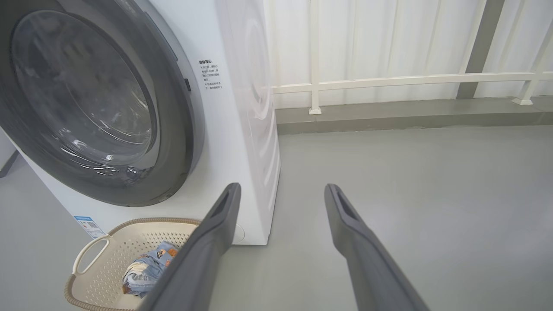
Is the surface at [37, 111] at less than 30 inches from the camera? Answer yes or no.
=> Yes.
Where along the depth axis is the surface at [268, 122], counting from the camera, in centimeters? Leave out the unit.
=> 68.1
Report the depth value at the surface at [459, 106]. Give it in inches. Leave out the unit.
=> 45.2
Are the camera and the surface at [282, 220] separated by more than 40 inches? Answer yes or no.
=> No.
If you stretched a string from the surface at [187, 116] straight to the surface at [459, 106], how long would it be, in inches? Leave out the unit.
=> 57.1
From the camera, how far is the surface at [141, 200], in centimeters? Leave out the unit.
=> 48.3
